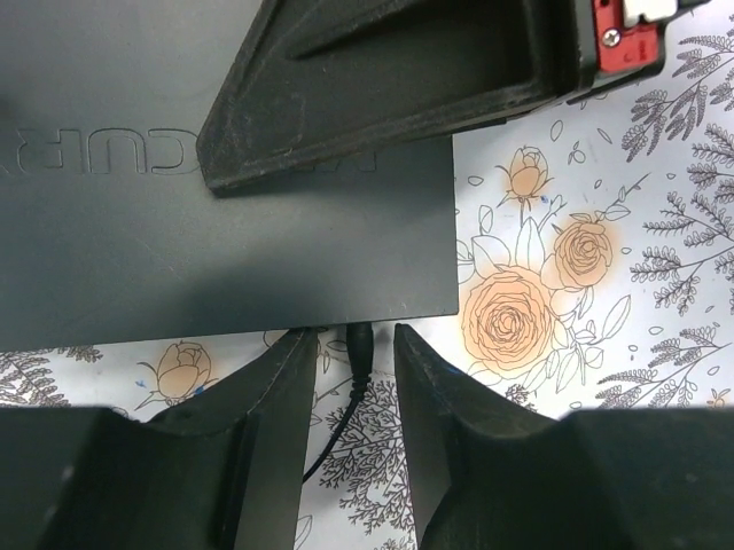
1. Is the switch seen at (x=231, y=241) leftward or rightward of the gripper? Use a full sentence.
To reach the switch seen at (x=231, y=241), the hand has to go left.
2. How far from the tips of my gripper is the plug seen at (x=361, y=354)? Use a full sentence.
Distance from the claw tips to the plug seen at (x=361, y=354) is estimated at 0.9 centimetres.
